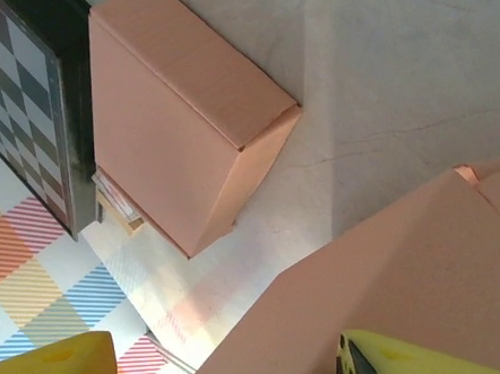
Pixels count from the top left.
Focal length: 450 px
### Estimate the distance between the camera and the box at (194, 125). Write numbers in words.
twenty-one centimetres

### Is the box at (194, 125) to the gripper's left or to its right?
left

